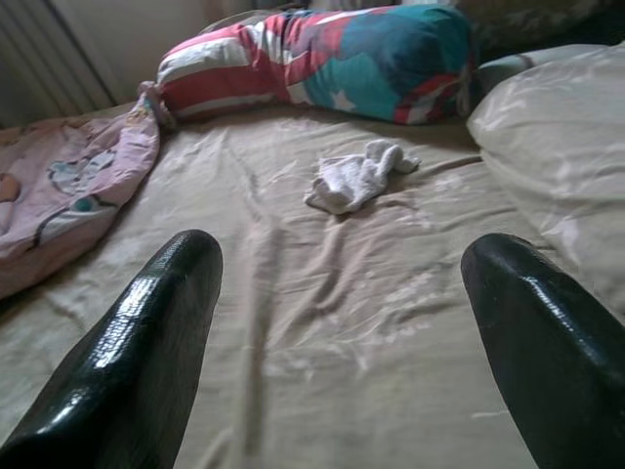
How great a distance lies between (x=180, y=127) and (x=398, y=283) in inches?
32.47

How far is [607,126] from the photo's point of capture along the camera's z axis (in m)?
0.410

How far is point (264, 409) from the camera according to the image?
1.236 feet

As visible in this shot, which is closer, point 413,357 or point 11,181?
point 413,357

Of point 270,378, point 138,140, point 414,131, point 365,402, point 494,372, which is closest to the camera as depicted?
point 494,372

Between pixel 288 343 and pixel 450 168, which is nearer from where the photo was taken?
pixel 288 343

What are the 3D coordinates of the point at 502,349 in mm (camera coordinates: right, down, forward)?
(40, 24, 83)

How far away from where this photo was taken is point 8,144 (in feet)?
4.013

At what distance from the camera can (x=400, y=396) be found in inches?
14.02

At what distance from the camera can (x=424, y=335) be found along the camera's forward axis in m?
0.401

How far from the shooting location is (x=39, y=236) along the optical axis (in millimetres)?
652

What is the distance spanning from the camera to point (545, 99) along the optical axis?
500 mm

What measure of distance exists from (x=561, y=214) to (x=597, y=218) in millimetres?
47

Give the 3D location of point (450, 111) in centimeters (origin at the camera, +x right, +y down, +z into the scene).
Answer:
(24.0, -21.8, 68.8)

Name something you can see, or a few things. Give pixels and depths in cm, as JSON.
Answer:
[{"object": "crumpled white cloth", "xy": [356, 177], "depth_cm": 63.6}]

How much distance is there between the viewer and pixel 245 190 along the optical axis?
2.391ft

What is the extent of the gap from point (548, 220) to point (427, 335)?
0.628 feet

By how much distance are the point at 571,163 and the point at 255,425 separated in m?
0.415
